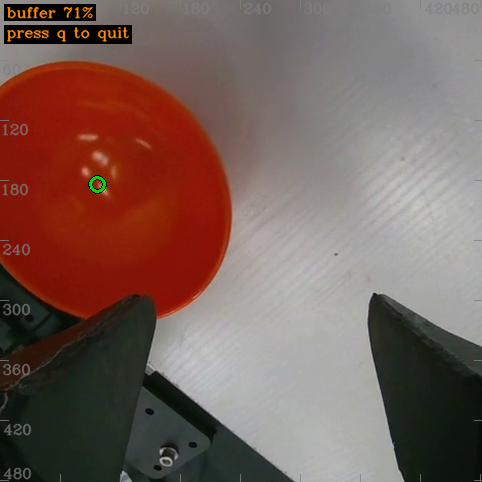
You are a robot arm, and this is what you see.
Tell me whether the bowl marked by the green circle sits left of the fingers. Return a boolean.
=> True
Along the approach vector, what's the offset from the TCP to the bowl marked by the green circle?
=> That'd be 8.0 cm.
